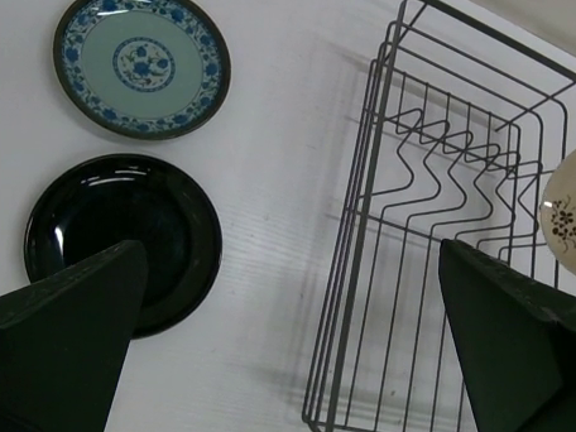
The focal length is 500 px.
- Depth ordering question: the black plate located at (168, 228) in front of the rack located at (411, 233) relative to the camera? (Y/N)
- Y
- Is the teal plate located at (140, 61) nearer the camera than the surface at (20, 425), or is it the reverse?
- The surface at (20, 425)
- Can you tell me whether the surface at (116, 262) or the surface at (211, 214) is closer to the camera?
- The surface at (116, 262)
- Does the surface at (389, 413) or the surface at (124, 329) sit farther from the camera?
- The surface at (389, 413)
- What is the depth value of the surface at (243, 428), in cm? No need to be exact. Don't use digits.
- Forty-two centimetres
- Distance, the teal plate located at (140, 61) to the black plate located at (168, 228), in cm? No need to be exact. Don't use digits.
- Fifteen centimetres
- how far between the rack located at (411, 233) and the surface at (86, 144)
(Unit: cm) No need to be exact. Don't use digits.
- Thirty-three centimetres
- Kindly provide the distance between the surface at (389, 413) and the surface at (20, 425). (Unit: cm) No need to be exact. Don't use digits.
- Forty-four centimetres
